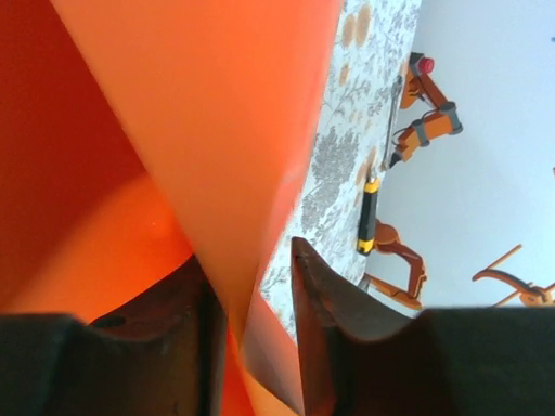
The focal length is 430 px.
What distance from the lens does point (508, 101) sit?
25.82 inches

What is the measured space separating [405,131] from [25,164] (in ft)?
2.259

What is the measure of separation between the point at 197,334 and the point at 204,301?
0.037ft

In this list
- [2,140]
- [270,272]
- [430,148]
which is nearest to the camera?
[2,140]

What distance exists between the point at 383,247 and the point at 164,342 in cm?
80.7

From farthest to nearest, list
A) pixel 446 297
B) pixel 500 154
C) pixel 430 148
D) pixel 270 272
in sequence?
1. pixel 446 297
2. pixel 430 148
3. pixel 500 154
4. pixel 270 272

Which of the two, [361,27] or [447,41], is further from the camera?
[447,41]

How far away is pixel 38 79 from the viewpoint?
127 mm

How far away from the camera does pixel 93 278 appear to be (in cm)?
17.0

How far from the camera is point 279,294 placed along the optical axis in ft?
1.314

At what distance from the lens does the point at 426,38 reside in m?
0.678

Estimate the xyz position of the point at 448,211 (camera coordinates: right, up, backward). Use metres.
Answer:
(0.295, -0.006, -0.750)

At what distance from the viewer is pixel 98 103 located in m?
0.149

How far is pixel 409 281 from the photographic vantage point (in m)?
0.826

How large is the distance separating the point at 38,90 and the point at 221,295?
0.286ft

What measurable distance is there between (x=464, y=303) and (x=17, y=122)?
811mm

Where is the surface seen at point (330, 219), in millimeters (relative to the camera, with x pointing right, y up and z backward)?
(59, -12, -485)

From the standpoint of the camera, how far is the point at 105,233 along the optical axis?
170 millimetres

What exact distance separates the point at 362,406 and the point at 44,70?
0.131 m

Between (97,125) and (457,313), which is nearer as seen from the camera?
(457,313)

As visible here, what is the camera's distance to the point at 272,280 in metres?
0.376

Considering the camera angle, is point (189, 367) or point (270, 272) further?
point (270, 272)

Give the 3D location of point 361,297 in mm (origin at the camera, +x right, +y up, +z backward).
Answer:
(17, -19, -90)
